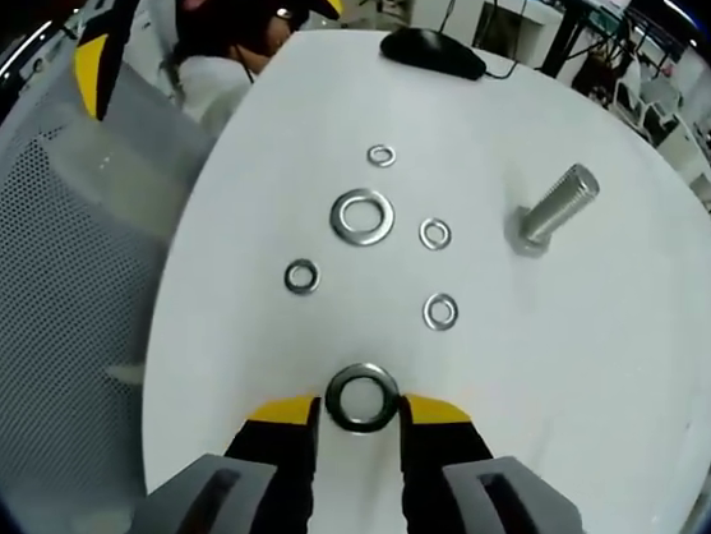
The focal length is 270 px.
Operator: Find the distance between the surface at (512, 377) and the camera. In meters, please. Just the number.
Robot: 0.123
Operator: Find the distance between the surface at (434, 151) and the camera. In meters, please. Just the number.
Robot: 0.173
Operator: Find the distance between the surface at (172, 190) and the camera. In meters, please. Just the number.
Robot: 0.165
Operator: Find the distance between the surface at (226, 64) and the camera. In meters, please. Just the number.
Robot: 0.586
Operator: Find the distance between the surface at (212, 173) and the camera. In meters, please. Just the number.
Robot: 0.170
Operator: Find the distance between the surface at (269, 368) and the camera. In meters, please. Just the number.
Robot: 0.126
